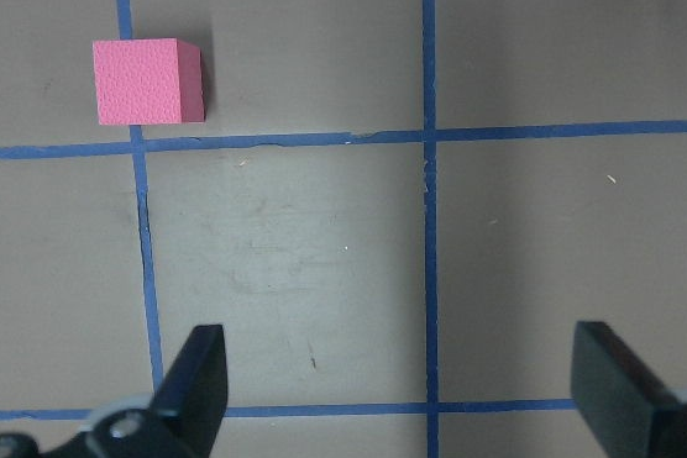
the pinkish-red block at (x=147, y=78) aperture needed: 75 mm
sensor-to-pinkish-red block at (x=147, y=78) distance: 409 mm
